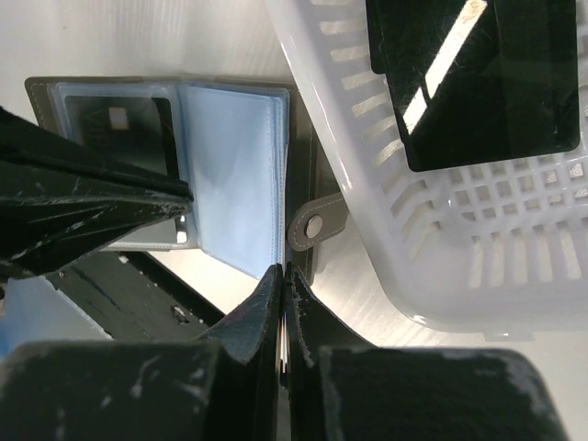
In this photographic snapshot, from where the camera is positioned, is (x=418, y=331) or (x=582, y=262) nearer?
(x=582, y=262)

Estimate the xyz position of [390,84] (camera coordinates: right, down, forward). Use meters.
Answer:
(0.035, -0.051, 0.131)

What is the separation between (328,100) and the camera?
11.3 centimetres

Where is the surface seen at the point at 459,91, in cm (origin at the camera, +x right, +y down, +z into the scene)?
(5.7, -4.5, 12.2)

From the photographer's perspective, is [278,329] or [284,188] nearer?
[278,329]

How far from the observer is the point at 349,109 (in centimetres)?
12.0

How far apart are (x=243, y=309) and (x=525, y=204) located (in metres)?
0.111

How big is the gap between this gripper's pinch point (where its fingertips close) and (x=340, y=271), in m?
0.051

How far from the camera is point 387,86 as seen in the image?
5.53 inches

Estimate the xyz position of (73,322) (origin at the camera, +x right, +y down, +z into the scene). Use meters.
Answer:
(-0.241, 0.108, 0.391)

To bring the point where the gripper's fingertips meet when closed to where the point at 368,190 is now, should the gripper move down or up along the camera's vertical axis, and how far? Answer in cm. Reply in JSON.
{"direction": "up", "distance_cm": 3.1}

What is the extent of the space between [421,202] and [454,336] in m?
0.073

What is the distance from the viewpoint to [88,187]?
146mm

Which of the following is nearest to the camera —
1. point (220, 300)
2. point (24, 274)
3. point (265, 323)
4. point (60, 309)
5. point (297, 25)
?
point (265, 323)

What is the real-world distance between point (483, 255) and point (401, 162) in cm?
4.9

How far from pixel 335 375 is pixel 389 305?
0.161 metres

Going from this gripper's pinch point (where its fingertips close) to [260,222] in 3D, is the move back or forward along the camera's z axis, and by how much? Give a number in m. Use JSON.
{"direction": "forward", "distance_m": 0.030}

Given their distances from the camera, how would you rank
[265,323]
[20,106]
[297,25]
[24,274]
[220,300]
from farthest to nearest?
[20,106]
[220,300]
[24,274]
[297,25]
[265,323]

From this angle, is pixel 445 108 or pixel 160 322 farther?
pixel 160 322

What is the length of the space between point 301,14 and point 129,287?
0.269 metres

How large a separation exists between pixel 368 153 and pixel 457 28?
0.048 metres

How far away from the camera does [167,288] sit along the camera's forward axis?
0.928 feet

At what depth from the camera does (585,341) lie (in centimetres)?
14.3

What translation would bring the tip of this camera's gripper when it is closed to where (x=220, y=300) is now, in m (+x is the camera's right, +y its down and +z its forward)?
(-0.048, 0.034, 0.105)

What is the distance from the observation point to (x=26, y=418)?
0.029 metres

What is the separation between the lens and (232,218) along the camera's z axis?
18.8 cm

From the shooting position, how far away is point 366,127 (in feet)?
0.419
